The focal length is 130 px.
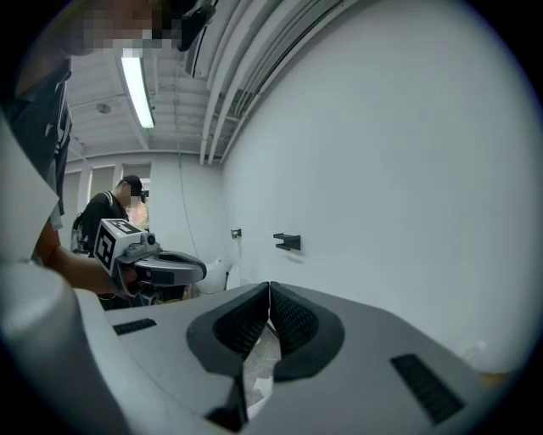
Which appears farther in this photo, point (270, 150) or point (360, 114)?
point (270, 150)

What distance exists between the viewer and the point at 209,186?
2436mm

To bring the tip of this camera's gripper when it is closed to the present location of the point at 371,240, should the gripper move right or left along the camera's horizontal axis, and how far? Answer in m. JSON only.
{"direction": "right", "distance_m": 0.399}

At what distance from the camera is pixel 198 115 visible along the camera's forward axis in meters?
1.464

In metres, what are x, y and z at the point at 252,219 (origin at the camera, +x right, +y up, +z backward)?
(-0.192, -0.002, -1.343)

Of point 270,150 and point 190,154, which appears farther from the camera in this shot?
point 190,154

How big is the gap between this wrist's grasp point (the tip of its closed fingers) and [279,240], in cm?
84.9

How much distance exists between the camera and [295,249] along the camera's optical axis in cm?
79.0

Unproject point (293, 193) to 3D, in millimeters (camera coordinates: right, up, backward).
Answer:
(144, 166, -798)

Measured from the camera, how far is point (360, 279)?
1.476ft

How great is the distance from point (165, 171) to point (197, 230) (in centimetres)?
136.5

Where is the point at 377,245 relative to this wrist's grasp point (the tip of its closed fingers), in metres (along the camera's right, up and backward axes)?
(0.412, -0.048, -0.293)

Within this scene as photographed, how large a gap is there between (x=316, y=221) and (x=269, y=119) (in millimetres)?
998

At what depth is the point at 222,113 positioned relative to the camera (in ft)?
3.916

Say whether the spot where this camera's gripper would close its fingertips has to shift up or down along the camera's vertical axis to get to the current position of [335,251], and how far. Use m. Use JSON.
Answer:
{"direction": "down", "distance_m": 0.101}

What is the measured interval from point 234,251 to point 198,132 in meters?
2.175

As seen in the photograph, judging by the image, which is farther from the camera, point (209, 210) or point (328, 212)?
point (209, 210)

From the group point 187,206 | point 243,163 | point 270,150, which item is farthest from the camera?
point 187,206

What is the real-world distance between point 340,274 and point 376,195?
1.251 feet

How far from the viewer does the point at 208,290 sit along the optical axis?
179.0 centimetres

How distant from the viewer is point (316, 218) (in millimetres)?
654

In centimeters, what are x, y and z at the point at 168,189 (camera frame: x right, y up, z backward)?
(-196.5, 57.0, -205.5)

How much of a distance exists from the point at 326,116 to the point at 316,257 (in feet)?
2.488

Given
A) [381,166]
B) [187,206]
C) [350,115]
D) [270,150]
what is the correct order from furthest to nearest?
[187,206], [270,150], [350,115], [381,166]

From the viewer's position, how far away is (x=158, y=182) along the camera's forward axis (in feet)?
6.400

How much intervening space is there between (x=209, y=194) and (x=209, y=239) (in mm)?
889

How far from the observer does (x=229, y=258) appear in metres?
2.304
